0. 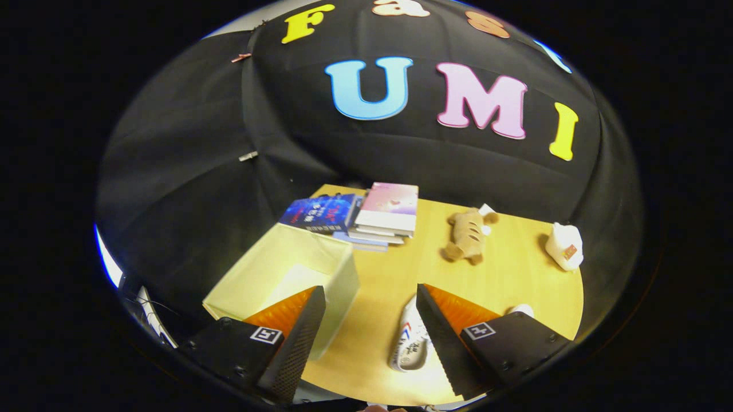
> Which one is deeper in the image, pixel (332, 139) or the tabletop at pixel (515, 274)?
pixel (332, 139)
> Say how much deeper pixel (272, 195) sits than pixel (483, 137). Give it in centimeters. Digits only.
43.5
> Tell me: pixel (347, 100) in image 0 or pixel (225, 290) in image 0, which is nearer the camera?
pixel (225, 290) in image 0
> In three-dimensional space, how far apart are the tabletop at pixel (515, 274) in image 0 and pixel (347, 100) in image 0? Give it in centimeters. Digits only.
88.9
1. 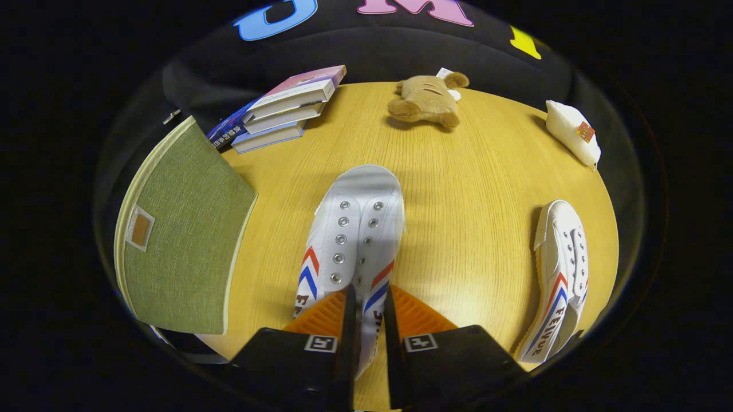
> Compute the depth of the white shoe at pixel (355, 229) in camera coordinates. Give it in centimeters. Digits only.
15.2
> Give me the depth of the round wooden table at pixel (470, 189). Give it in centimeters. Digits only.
21.1
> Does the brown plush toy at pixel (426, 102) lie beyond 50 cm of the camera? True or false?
False.
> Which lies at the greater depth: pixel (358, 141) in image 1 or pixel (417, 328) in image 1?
pixel (358, 141) in image 1
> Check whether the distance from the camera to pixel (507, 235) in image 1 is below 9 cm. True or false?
False.
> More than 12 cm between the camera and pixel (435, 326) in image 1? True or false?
False.
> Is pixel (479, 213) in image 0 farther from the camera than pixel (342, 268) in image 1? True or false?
True.
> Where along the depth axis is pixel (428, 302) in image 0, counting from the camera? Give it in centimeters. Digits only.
10.9
